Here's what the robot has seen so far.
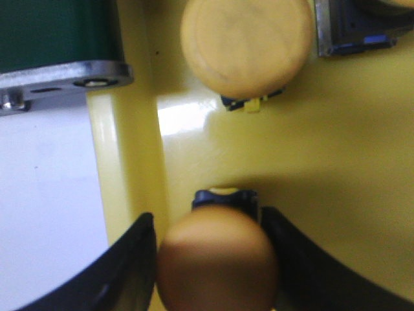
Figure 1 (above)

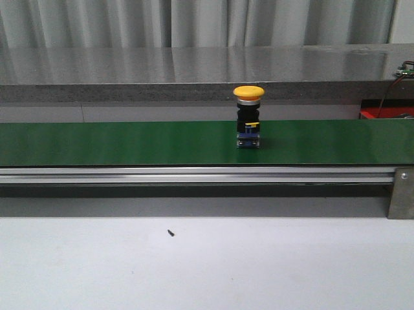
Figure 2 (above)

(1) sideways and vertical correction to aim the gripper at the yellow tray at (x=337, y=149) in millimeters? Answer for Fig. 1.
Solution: Adjust 65 mm right and 12 mm up.
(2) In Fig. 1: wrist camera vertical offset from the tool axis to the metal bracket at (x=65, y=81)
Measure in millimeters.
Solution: Go 53 mm up.
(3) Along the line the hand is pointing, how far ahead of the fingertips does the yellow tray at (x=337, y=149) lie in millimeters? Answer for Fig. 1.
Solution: Roughly 58 mm.
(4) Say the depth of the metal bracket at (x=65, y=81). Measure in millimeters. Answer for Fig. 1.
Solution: Somewhere near 111 mm.
